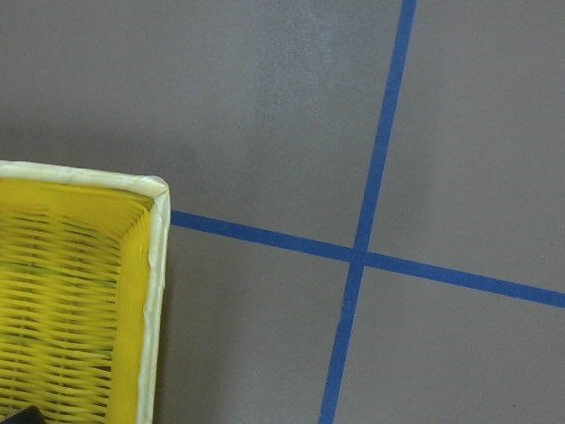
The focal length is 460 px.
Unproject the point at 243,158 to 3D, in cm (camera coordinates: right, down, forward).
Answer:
(-2.7, -3.7, 32.5)

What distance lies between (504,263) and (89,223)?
283 mm

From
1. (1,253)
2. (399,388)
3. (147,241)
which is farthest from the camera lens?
(399,388)

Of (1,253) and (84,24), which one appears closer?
(1,253)

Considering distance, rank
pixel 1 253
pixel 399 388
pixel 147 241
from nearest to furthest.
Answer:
1. pixel 147 241
2. pixel 1 253
3. pixel 399 388

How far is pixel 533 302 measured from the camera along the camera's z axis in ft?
1.075

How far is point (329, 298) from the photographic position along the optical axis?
0.319 meters

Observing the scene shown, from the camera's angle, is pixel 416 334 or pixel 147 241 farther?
pixel 416 334

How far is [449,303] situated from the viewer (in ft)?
1.063

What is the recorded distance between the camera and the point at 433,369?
319 mm

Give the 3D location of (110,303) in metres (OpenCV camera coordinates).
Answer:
(-0.111, 0.059, 0.295)

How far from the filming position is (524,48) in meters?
0.346

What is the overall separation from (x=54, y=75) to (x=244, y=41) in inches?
5.33

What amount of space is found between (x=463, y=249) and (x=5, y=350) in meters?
0.314

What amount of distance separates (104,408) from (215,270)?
11.1 cm

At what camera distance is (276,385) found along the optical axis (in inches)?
12.22

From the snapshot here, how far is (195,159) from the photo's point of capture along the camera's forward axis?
322 mm

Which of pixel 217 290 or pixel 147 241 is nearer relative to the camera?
pixel 147 241

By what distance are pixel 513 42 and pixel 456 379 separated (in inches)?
9.75

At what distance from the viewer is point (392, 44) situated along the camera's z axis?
34.0 centimetres

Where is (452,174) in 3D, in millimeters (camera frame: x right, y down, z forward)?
(121, -26, 333)

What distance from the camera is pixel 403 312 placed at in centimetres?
32.1

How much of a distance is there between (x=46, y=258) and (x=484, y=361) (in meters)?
0.304
